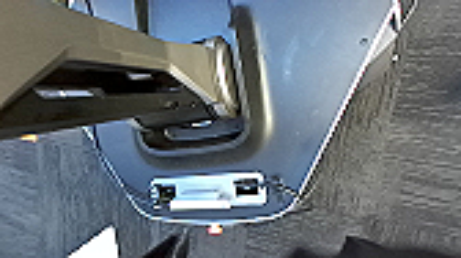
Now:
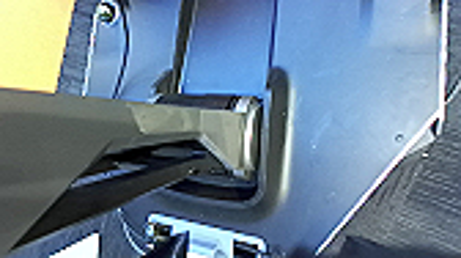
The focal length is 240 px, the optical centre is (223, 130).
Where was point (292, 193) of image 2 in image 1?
[277, 121]
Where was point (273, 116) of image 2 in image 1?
[243, 52]
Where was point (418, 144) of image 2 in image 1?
[382, 43]
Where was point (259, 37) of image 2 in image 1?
out of view
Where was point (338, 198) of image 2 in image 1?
[321, 114]
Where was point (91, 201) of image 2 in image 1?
[68, 108]
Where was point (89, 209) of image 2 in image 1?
[66, 113]
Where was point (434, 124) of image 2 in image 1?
[393, 21]
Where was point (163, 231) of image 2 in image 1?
[167, 193]
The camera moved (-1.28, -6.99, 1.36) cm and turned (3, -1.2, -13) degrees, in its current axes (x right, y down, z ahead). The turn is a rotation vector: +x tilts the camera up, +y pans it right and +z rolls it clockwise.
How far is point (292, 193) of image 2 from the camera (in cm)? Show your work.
Same point in image 1: (277, 121)
Lens distortion: small
With the camera's turn undone = (277, 121) rotated by (-3, 1.2, 13) degrees = (282, 146)
Shift in y = 146 - 193 = -47 px
Pixels from centre = 146 - 130 = 16 px
Depth = (focal length * move down - pixels from centre * move ahead) / shift = (240 * (-6.99) - 16 * 1.36) / (-47) = (-1677.6 - 21.76) / (-47) = -1699.36 / (-47) = 36.2 cm
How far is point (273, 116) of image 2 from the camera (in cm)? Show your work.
Same point in image 1: (243, 52)
Lens distortion: small
With the camera's turn undone = (243, 52) rotated by (-3, 1.2, 13) degrees = (263, 72)
Shift in y = 72 - 116 = -44 px
Pixels from centre = 72 - 130 = -58 px
Depth = (focal length * move down - pixels from centre * move ahead) / shift = (240 * (-6.99) - (-58) * 1.36) / (-44) = (-1677.6 - (-78.88)) / (-44) = -1598.72 / (-44) = 36.3 cm
